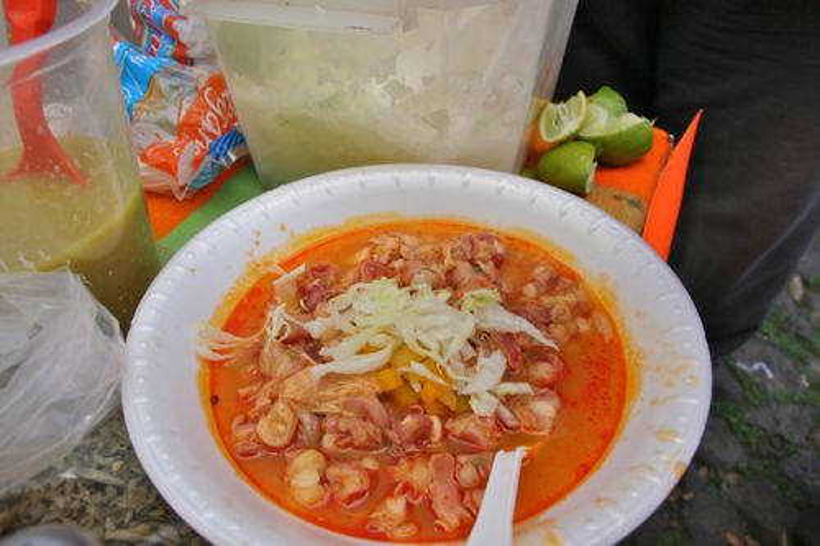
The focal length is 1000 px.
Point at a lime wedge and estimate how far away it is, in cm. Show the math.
Pixel: (620, 140)
Edge pixels: (583, 140), (651, 133)
Apparent size = sqrt((651 - 583)^2 + (140 - 133)^2) = 68 px
Physical size: about 3.2 cm
Depth = focal length * physical size / apparent size = 1000 * 3.2 / 68 = 47.1 cm
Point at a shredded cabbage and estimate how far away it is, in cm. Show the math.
Pixel: (420, 335)
Edge pixels: (276, 312), (555, 345)
Apparent size = sqrt((555 - 276)^2 + (345 - 312)^2) = 281 px
Physical size: about 10.0 cm
Depth = focal length * physical size / apparent size = 1000 * 10.0 / 281 = 35.6 cm
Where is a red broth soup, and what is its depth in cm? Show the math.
Pixel: (414, 377)
Edge pixels: (207, 394), (624, 361)
Apparent size = sqrt((624 - 207)^2 + (394 - 361)^2) = 418 px
Physical size: about 14.6 cm
Depth = focal length * physical size / apparent size = 1000 * 14.6 / 418 = 34.9 cm
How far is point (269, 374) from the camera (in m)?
0.357
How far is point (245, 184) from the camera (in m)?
0.467
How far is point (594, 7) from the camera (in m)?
0.607
